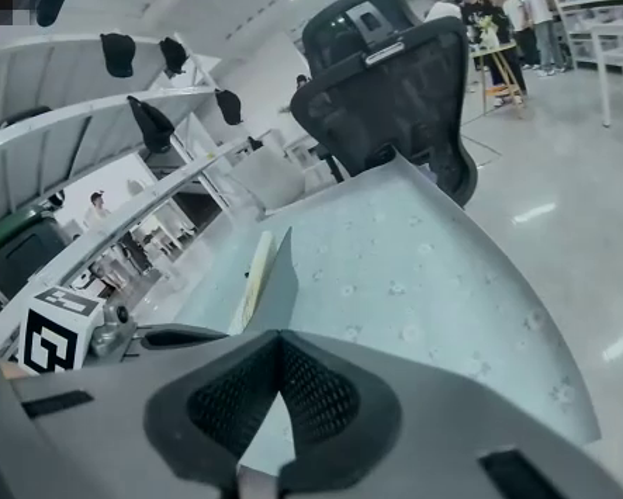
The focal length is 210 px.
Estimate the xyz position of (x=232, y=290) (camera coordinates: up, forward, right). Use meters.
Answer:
(-0.115, 0.553, -0.213)

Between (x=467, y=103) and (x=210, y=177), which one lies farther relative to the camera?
(x=467, y=103)

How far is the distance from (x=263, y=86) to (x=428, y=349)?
549.2cm

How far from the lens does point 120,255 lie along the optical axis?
10.430 ft

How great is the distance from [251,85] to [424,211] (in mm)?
5348

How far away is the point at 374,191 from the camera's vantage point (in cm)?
55.4

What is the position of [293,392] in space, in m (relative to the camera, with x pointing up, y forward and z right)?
(-0.067, 0.090, -0.007)

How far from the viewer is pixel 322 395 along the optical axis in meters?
0.074

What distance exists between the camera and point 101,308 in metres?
0.143

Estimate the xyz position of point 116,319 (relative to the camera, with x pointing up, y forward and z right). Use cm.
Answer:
(-7.3, 15.0, -18.3)

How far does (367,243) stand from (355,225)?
82 millimetres

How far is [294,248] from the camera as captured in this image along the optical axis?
0.559 metres

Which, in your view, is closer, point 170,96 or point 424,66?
point 424,66

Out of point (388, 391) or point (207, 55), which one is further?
point (207, 55)

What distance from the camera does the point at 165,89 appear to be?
2.470 ft

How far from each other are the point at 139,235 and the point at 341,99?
4.272m

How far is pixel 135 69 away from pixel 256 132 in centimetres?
407.2

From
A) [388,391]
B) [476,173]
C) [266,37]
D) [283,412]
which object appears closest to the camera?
[388,391]

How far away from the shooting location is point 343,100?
1.541 ft

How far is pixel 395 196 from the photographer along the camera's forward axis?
0.490 m

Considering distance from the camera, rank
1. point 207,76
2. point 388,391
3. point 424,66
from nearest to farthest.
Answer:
point 388,391 → point 424,66 → point 207,76

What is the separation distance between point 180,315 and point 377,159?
817 mm

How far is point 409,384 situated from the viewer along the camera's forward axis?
0.060 metres
